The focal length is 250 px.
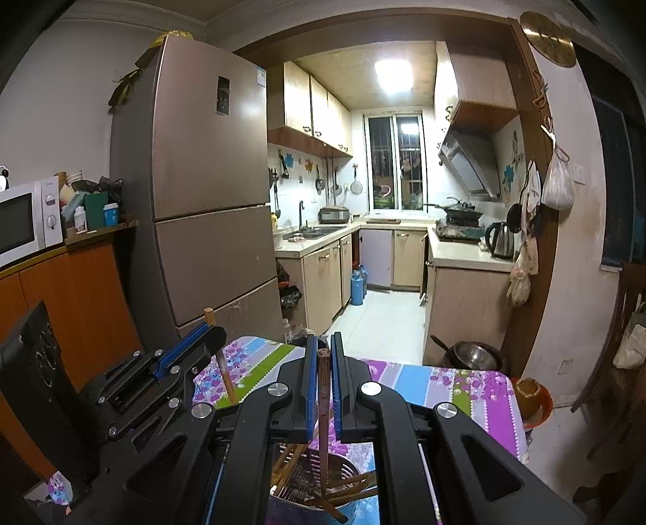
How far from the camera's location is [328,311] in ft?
6.752

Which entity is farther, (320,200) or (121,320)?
(320,200)

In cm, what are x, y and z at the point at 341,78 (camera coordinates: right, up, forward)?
(19.5, 191.9, 187.2)

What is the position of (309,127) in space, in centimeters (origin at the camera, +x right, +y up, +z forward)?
(-10.0, 123.5, 182.7)

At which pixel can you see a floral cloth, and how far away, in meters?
(464, 387), 0.448 meters

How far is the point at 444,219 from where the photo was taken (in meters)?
2.036

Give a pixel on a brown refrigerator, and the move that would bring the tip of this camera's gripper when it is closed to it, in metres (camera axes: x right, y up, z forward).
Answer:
(210, 201), offset (-0.388, 0.293, 0.652)

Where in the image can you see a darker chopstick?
[323, 404]

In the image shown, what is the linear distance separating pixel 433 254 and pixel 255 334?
1.047 m

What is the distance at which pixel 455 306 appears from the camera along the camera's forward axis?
49.90 inches

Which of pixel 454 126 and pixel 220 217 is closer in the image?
pixel 220 217

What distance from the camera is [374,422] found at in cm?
6.7

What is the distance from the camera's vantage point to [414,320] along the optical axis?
2.186 meters

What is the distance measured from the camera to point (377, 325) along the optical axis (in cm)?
216.3

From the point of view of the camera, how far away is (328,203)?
3.226 meters

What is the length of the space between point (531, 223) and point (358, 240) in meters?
2.121

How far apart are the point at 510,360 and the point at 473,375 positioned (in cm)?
96.3

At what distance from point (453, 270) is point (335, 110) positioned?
2195 millimetres

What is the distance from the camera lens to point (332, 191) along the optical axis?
3.218 m

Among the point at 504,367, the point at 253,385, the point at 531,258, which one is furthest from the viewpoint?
the point at 504,367
